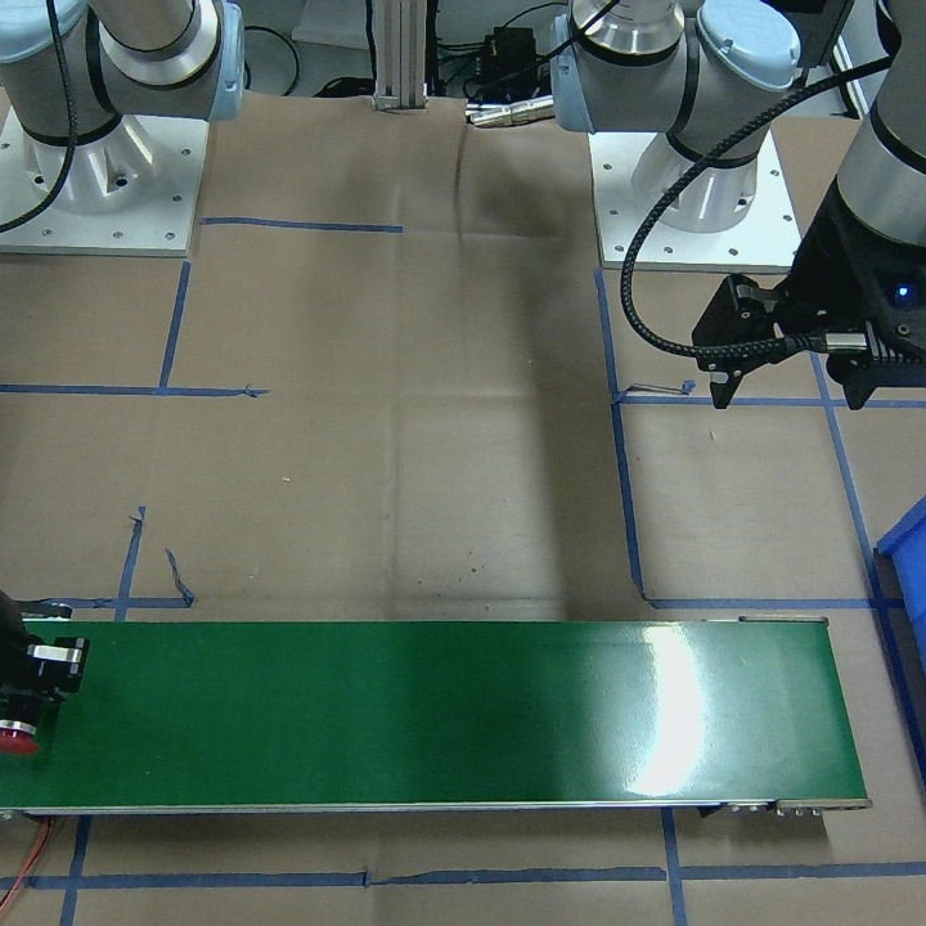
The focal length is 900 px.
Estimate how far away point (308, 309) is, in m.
1.03
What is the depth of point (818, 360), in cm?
103.1
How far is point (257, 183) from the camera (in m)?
1.12
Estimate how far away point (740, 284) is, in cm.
51.1
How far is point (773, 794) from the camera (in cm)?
71.6
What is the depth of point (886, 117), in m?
0.41
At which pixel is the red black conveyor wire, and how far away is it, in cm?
(45, 825), 73.3 cm
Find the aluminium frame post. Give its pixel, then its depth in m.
(401, 26), 1.089 m
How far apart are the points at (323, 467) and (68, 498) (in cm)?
25.4
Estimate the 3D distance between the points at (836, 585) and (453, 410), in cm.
42.8
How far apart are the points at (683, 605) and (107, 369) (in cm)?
65.7
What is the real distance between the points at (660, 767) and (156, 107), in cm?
81.4
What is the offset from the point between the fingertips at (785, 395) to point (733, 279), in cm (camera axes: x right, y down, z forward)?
-6.0, -6.0, -8.5
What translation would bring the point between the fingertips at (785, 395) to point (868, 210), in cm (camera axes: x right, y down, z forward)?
-1.9, -7.6, -16.5
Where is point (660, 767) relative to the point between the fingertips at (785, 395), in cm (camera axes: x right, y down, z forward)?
-5.7, 28.9, 12.1
